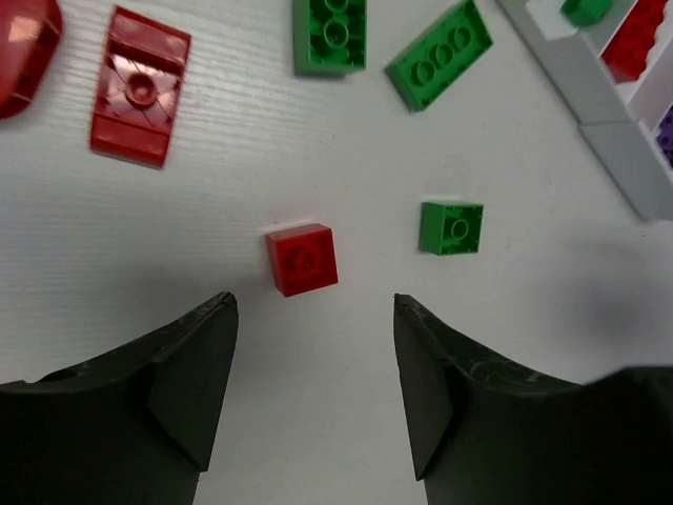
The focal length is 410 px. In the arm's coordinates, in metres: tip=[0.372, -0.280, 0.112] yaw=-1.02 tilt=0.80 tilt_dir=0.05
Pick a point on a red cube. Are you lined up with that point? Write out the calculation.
Red cube: at (302, 257)
Where the gripper would land if lowered straight down: (247, 257)
Error right in the picture ~ 0.024 m
Error up in the picture ~ 0.001 m
Picture right, in the arm's axes = (cos(yaw), sin(yaw)) = (cos(-1.02), sin(-1.02)) = (0.523, -0.852)
Picture up, in the arm's axes = (-sin(yaw), cos(yaw)) = (0.852, 0.523)
Move = error right * picture right + error up * picture up = 0.024 * (0.523, -0.852) + 0.001 * (0.852, 0.523) = (0.013, -0.020) m
Target = tip + move = (0.372, -0.280) + (0.013, -0.020) = (0.385, -0.300) m
Distance to move = sqrt(0.013**2 + (-0.020)**2) = 0.024 m
Lined up (within 0.02 m)? 0.024 >= 0.02, so no
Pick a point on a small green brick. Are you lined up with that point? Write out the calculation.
Small green brick: at (452, 225)
Where the gripper would land if lowered straight down: (247, 257)
Error right in the picture ~ 0.122 m
Error up in the picture ~ 0.014 m
Picture right, in the arm's axes = (cos(yaw), sin(yaw)) = (cos(-1.02), sin(-1.02)) = (0.523, -0.852)
Picture up, in the arm's axes = (-sin(yaw), cos(yaw)) = (0.852, 0.523)
Move = error right * picture right + error up * picture up = 0.122 * (0.523, -0.852) + 0.014 * (0.852, 0.523) = (0.076, -0.097) m
Target = tip + move = (0.372, -0.280) + (0.076, -0.097) = (0.448, -0.377) m
Distance to move = sqrt(0.076**2 + (-0.097)**2) = 0.123 m
Lined up (within 0.02 m)? 0.123 >= 0.02, so no
